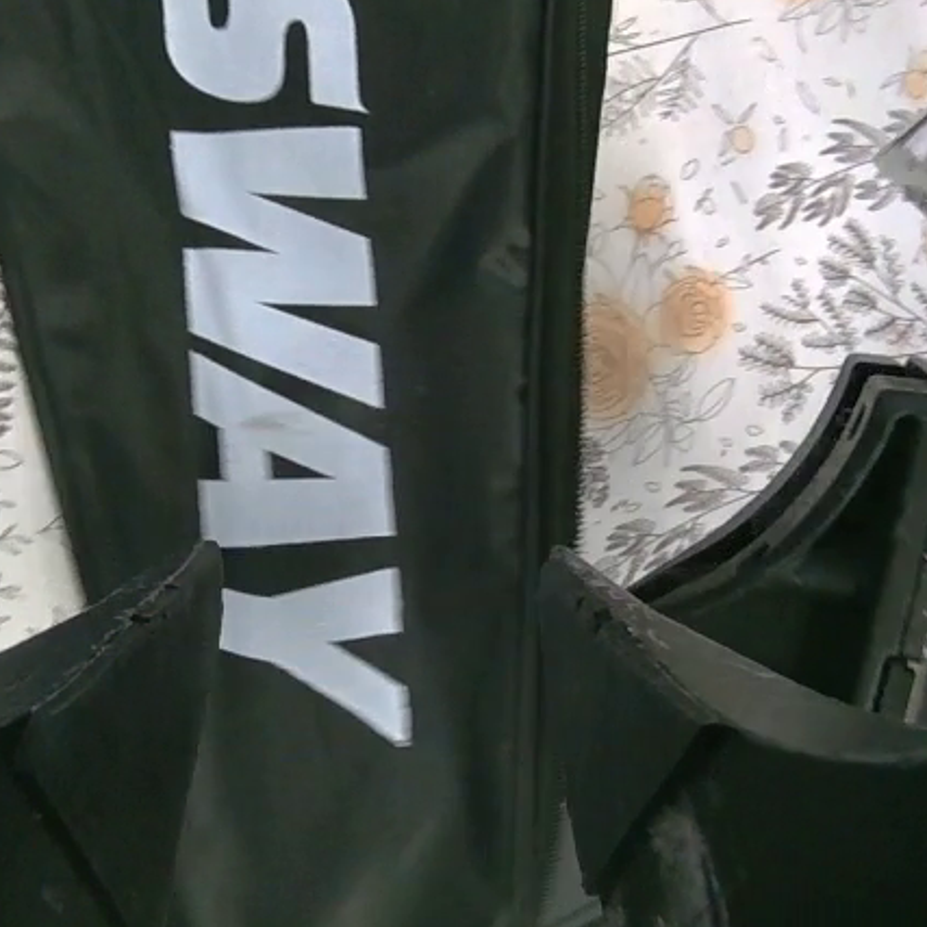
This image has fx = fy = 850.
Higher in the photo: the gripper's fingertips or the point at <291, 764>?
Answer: The gripper's fingertips.
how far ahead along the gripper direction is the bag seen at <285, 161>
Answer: About 128 mm.
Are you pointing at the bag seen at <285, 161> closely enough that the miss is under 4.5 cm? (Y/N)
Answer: Y.
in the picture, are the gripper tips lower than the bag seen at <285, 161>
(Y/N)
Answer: Y.
